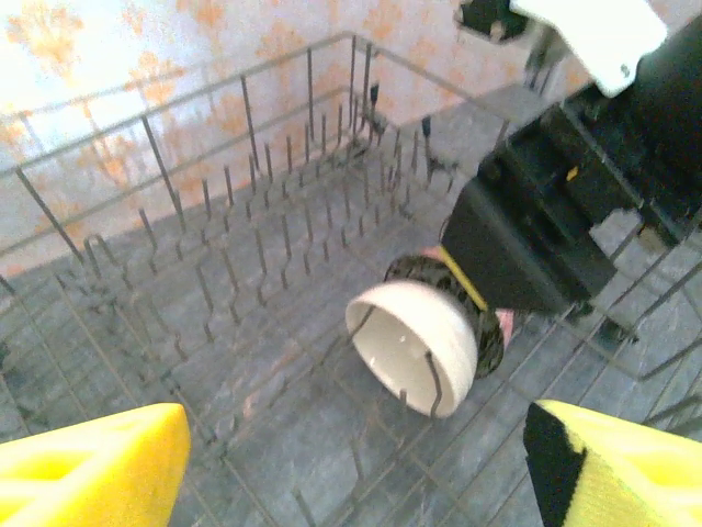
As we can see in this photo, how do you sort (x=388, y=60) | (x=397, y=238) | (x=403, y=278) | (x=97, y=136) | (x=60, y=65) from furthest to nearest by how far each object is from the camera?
1. (x=388, y=60)
2. (x=397, y=238)
3. (x=97, y=136)
4. (x=60, y=65)
5. (x=403, y=278)

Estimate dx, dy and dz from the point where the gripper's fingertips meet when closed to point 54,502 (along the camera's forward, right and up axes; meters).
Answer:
(-0.036, -0.040, 0.003)

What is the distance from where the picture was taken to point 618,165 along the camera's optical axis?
0.142 metres

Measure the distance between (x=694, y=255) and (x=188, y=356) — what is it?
594mm

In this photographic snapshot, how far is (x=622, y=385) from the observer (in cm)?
41.2

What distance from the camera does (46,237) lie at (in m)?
0.471

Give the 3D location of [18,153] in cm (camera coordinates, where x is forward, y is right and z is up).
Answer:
(40.6, -31.2, 10.6)

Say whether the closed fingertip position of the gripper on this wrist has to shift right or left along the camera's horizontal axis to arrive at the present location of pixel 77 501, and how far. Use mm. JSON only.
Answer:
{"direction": "left", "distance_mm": 40}

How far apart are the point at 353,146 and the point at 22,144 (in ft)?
1.274

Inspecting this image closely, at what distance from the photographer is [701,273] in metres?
0.499

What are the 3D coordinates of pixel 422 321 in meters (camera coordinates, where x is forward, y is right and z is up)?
(0.304, 0.054, -0.040)

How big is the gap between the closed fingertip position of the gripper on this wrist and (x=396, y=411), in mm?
317

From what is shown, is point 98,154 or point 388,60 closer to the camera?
point 98,154

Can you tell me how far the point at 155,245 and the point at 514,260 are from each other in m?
0.440

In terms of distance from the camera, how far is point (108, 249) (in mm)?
496

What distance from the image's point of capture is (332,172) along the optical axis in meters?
0.591

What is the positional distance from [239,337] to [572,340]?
34.0 cm

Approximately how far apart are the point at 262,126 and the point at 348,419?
36.3 centimetres

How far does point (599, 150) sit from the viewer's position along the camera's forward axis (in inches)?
5.41

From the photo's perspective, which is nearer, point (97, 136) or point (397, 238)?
point (97, 136)

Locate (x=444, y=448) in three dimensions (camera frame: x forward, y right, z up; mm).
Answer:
(373, 86, -159)

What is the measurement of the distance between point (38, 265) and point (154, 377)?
0.695ft

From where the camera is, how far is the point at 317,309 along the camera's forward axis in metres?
0.457

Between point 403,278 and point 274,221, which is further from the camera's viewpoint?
point 274,221

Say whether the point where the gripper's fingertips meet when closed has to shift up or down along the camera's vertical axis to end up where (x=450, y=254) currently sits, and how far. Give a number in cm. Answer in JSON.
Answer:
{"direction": "up", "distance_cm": 3.9}

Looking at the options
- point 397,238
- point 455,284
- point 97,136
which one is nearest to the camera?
point 455,284

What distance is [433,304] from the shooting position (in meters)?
0.316
